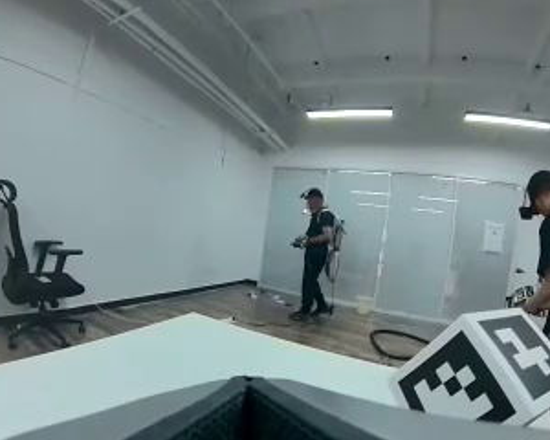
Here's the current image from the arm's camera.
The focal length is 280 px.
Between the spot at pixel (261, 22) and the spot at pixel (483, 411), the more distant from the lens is the spot at pixel (261, 22).
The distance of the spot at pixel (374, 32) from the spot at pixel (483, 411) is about 3.98 metres.
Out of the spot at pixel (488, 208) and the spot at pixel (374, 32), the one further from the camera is the spot at pixel (488, 208).
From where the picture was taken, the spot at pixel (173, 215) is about 3.14 metres away.
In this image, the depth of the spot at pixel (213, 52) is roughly 3.28 metres.
